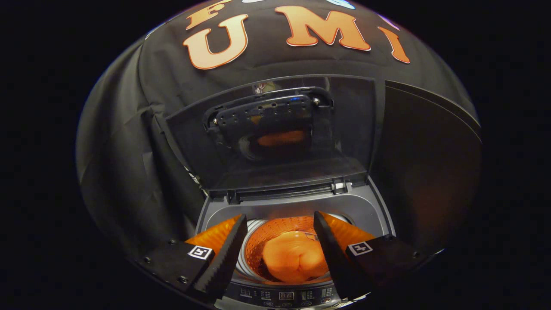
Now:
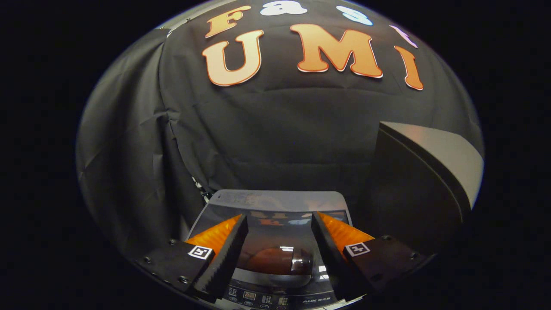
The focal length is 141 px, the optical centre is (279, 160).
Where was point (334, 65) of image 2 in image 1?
[323, 40]
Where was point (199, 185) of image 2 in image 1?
[196, 179]
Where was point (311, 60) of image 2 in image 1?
[299, 35]
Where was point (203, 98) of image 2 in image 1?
[188, 85]
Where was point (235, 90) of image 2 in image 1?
[222, 71]
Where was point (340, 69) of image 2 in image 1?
[329, 42]
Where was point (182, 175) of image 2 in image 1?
[176, 171]
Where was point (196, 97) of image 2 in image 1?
[180, 86]
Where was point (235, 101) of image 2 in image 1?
[223, 82]
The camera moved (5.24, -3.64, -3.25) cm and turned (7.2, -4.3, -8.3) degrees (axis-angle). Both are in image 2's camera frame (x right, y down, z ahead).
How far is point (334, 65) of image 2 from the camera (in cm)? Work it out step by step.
Match in image 1: (323, 40)
Lens distortion: too large to triangulate
Estimated depth ≈ 39.2 cm
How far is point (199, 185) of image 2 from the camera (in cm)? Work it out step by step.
Match in image 1: (196, 179)
Lens distortion: too large to triangulate
Estimated depth ≈ 85.1 cm
